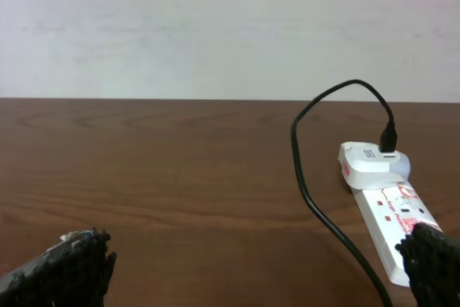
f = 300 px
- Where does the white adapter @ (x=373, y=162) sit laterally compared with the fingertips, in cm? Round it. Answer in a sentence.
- Lining my fingers up with the white adapter @ (x=373, y=162) takes a sideways move of 14cm to the right.
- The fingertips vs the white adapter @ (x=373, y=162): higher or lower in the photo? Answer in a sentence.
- In the photo, the fingertips appear lower than the white adapter @ (x=373, y=162).
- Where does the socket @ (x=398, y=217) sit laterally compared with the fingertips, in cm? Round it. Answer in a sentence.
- Lining my fingers up with the socket @ (x=398, y=217) takes a sideways move of 15cm to the right.
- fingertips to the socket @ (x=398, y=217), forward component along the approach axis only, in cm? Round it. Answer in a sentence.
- Measured along the approach axis, the fingertips are short of the socket @ (x=398, y=217) by 18cm.
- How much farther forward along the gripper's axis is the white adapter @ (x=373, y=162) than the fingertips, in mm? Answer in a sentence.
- The gripper's remaining advance to be level with the white adapter @ (x=373, y=162) is 223mm.
